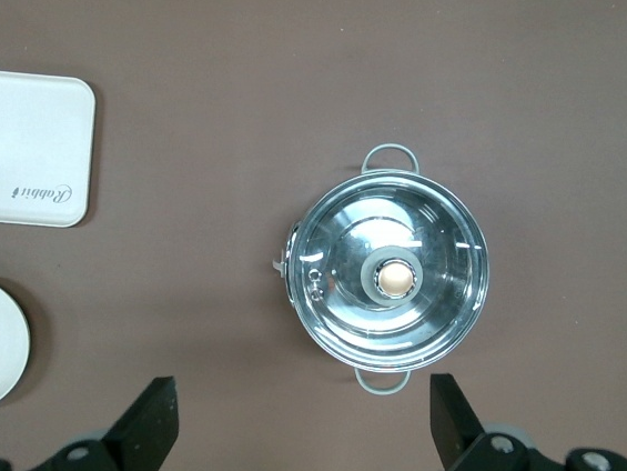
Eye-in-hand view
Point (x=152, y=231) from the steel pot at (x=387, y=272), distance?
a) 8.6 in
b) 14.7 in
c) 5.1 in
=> b) 14.7 in
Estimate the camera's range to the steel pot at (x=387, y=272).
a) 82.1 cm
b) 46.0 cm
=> b) 46.0 cm
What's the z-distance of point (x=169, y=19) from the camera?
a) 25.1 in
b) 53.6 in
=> a) 25.1 in
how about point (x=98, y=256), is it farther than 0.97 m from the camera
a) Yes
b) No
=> b) No
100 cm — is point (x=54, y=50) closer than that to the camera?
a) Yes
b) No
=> a) Yes
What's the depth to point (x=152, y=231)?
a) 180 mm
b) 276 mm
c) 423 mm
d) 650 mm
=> d) 650 mm
